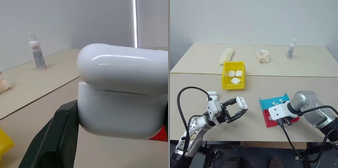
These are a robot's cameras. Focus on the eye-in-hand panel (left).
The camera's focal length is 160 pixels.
### camera to the white case at (126, 95) distance pls
3.3 inches.

### How far should the jaws open to grab the white case at (126, 95)?
1.9 inches.

